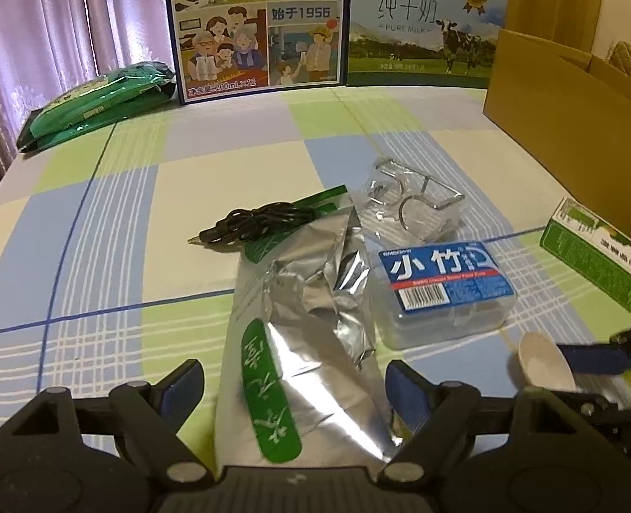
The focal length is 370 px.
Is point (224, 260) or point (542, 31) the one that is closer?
point (224, 260)

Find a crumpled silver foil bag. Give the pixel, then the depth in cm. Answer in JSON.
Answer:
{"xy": [299, 314], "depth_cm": 16.0}

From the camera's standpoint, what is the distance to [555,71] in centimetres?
29.6

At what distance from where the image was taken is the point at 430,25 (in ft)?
1.418

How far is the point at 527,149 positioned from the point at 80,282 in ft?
1.533

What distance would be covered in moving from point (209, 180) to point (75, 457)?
0.914 ft

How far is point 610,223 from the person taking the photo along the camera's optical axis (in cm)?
27.7

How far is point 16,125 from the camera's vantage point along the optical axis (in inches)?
39.22

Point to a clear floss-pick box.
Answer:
(443, 284)

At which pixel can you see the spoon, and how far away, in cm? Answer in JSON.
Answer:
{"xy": [542, 362], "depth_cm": 17.4}

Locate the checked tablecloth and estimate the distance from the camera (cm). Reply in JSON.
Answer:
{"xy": [100, 237], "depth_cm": 25.5}

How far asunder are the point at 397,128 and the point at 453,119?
94mm

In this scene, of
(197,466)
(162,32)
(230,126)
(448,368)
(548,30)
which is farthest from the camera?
(162,32)

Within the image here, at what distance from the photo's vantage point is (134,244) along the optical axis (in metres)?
0.250

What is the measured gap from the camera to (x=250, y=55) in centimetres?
40.8

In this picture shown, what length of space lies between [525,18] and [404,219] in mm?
710

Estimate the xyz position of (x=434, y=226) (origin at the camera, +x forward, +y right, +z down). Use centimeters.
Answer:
(24.4, 8.1, -2.1)

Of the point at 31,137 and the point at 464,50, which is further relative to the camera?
the point at 464,50

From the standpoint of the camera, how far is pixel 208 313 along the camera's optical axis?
0.696 ft

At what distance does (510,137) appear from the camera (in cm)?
40.5

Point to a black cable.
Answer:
(258, 220)

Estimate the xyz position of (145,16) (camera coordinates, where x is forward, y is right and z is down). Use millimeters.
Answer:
(987, -568, -836)
